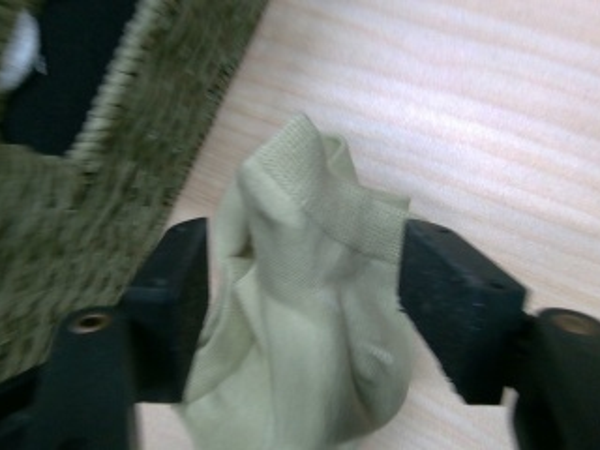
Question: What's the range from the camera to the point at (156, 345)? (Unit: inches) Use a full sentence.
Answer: Looking through the camera, the point at (156, 345) is about 2.8 in away.

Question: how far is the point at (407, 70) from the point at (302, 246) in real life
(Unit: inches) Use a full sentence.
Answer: Taking depth into account, the point at (302, 246) and the point at (407, 70) are 3.4 in apart.

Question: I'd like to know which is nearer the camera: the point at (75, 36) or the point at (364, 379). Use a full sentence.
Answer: Of the point at (75, 36) and the point at (364, 379), the lower depth value goes to the point at (364, 379).

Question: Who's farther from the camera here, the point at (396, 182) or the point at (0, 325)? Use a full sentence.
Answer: Between the point at (396, 182) and the point at (0, 325), the object deeper in the scene is the point at (396, 182).

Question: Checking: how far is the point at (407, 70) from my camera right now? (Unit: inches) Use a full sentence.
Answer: The point at (407, 70) appears at a camera distance of 6.4 in.

